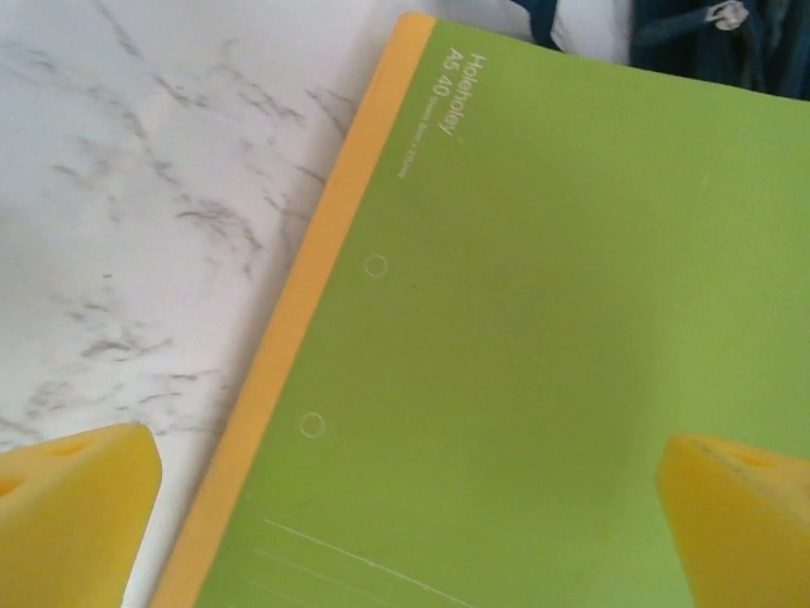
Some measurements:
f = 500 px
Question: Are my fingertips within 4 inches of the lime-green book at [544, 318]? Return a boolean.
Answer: true

